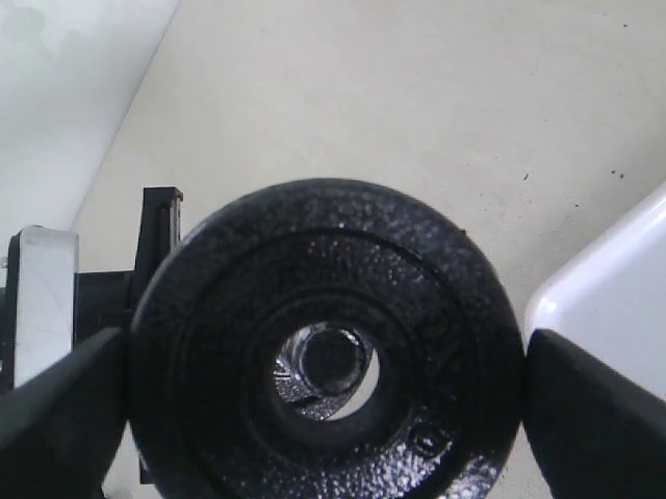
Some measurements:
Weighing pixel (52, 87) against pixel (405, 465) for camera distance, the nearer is pixel (405, 465).
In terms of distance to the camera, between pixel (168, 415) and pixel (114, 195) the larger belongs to pixel (114, 195).
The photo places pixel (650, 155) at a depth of 303 mm.
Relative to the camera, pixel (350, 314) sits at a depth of 95 mm.
